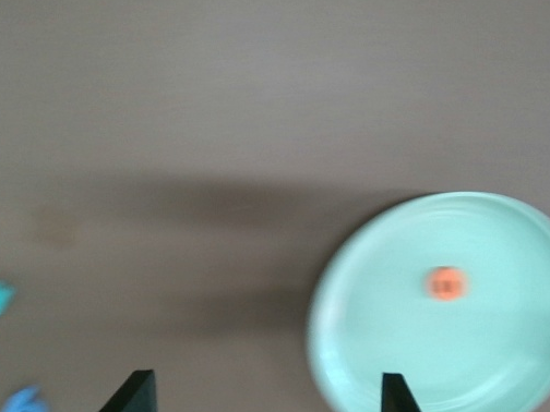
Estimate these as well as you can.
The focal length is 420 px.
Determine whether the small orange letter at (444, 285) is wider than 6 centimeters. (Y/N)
N.
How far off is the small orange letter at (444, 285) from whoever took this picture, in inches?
11.9
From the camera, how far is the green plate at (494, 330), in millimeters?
319
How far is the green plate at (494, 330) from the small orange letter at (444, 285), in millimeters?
60
